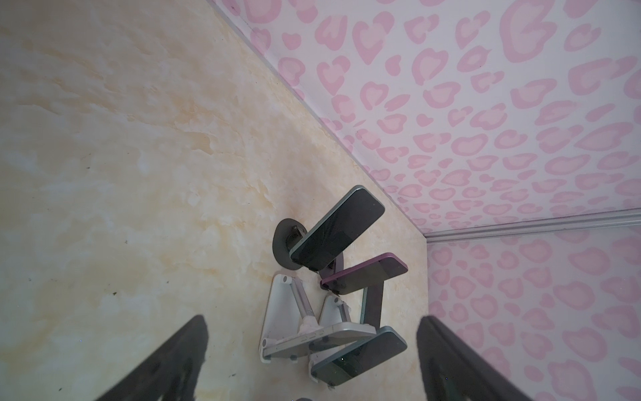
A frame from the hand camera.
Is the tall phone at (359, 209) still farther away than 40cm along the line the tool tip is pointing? No.
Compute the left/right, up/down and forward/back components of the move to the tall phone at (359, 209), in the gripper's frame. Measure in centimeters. 6.9 right, 6.2 down and 21.0 forward
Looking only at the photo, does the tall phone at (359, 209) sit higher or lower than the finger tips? Higher.
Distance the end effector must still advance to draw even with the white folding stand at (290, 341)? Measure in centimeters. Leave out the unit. 11.5
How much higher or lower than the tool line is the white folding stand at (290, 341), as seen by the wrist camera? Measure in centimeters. 18.4 down
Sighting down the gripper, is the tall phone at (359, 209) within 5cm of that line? No.
